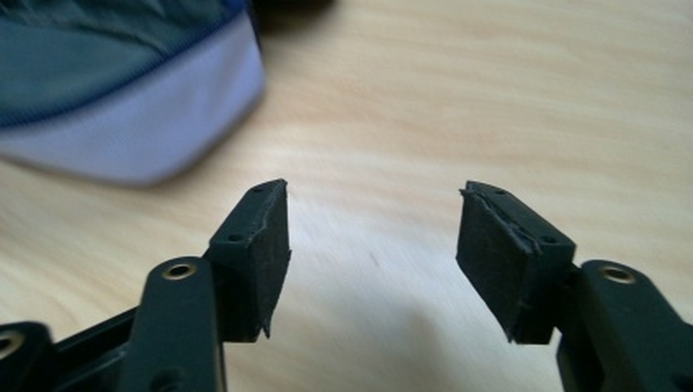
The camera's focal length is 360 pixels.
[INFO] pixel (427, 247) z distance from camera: 13.9 cm
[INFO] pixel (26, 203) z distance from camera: 15.4 cm
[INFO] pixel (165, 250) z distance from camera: 14.0 cm
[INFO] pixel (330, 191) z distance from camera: 15.4 cm
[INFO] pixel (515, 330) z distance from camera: 7.6 cm
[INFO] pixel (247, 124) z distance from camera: 17.7 cm
